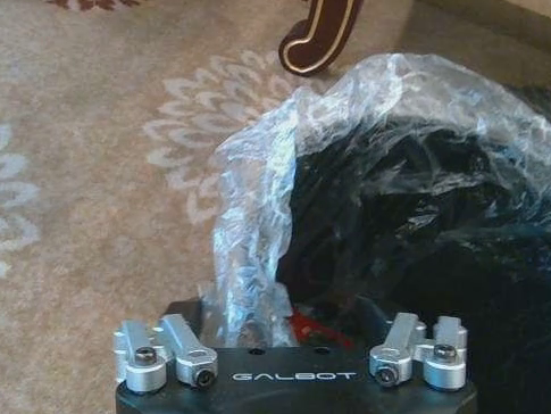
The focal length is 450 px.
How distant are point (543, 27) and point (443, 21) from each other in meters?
0.29

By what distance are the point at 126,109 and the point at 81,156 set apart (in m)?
0.10

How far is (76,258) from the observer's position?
0.44 m

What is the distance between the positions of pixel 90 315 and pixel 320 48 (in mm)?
499

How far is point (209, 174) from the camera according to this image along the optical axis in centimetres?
55.1

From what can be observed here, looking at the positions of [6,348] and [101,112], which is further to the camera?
[101,112]

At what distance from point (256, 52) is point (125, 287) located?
1.515ft

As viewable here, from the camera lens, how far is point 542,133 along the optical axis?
258 millimetres

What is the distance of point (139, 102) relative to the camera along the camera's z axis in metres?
0.60

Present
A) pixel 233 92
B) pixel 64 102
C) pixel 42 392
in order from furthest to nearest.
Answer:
pixel 233 92 > pixel 64 102 > pixel 42 392

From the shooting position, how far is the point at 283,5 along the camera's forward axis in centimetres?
85.1

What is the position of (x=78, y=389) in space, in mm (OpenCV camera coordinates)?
(-167, 155, 371)

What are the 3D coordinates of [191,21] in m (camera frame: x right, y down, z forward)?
(-0.142, -0.313, 0.749)

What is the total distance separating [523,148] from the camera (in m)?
0.25

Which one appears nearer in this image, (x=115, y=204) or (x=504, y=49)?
(x=115, y=204)

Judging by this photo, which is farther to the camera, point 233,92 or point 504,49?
point 504,49

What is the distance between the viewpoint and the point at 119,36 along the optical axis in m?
0.68

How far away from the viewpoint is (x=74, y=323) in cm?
40.4

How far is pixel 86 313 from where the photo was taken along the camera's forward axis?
412 mm

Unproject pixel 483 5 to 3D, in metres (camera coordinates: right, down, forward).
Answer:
(0.490, -0.476, 1.070)

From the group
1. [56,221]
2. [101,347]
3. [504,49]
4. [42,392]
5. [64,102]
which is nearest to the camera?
[42,392]

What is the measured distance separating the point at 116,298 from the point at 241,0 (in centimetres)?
62.6

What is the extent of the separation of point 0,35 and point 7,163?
0.25 meters
